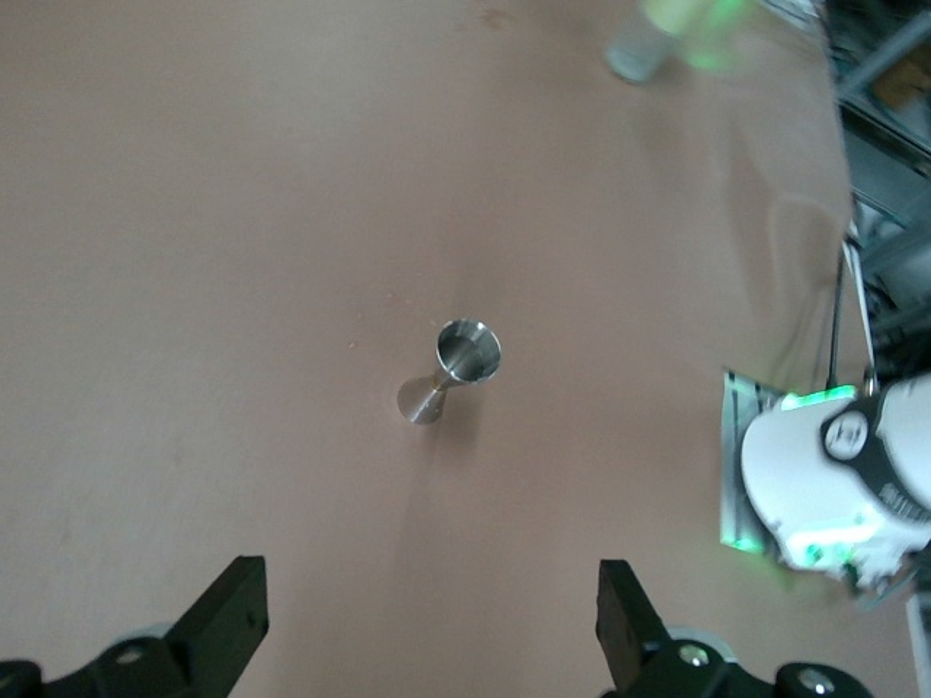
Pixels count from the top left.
<question>Could you work out the full three-part move from my fingertips to the shiny metal jigger in meters?</question>
<answer>0.007 metres to the right, 0.046 metres up, 0.272 metres forward</answer>
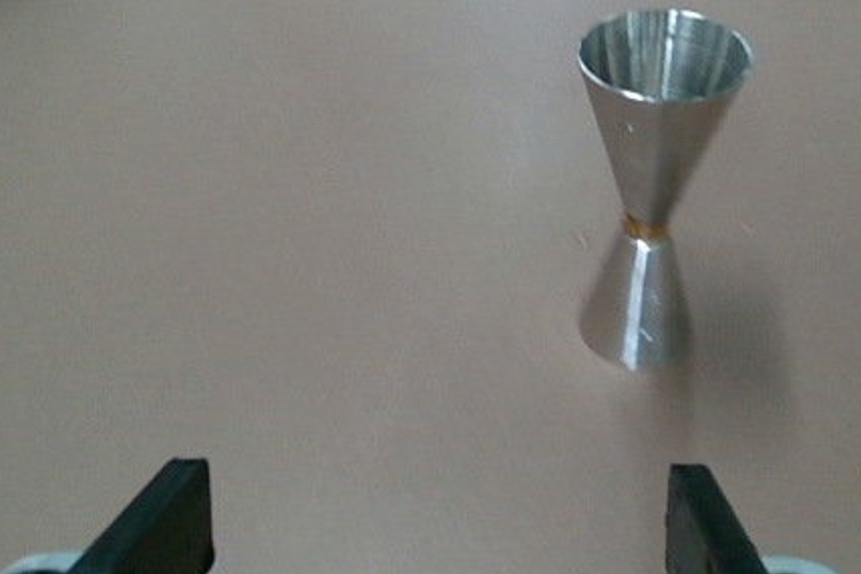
<question>Could you work out the full three-part move from my fingertips to the metal jigger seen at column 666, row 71 in meters?</question>
<answer>0.061 metres to the right, 0.088 metres up, 0.072 metres forward</answer>
